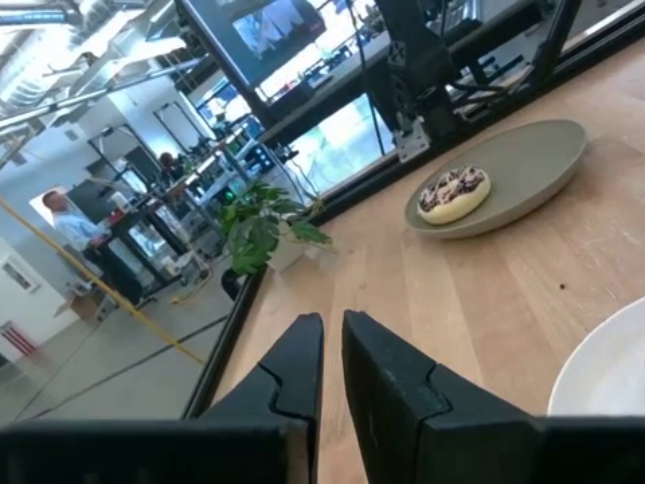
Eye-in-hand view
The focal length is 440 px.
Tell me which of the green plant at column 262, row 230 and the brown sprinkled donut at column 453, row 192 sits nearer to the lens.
The brown sprinkled donut.
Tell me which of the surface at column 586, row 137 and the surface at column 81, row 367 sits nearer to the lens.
The surface at column 586, row 137.
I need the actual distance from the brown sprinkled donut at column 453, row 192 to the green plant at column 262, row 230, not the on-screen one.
0.269 meters.
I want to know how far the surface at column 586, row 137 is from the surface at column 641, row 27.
0.275 meters.
